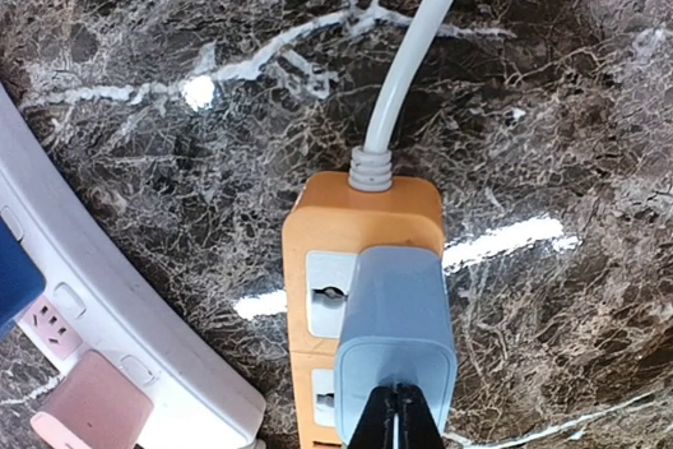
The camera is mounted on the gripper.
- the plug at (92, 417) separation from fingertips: 0.135 meters
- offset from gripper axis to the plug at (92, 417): 0.123 meters left; 0.054 meters down
